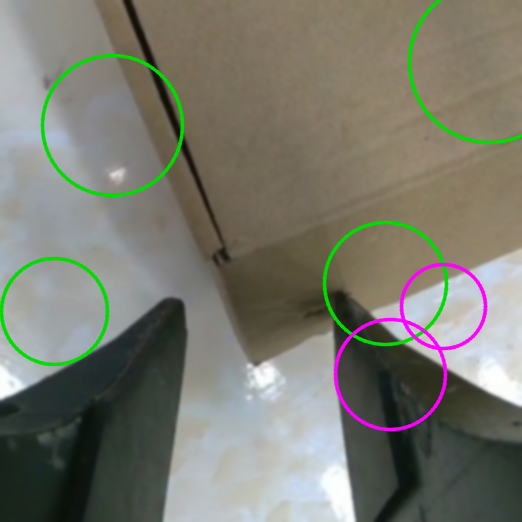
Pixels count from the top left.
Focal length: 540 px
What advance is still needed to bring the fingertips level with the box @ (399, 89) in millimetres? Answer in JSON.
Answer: {"value_mm": 22}
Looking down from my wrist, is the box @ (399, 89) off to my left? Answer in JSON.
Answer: {"value": false}
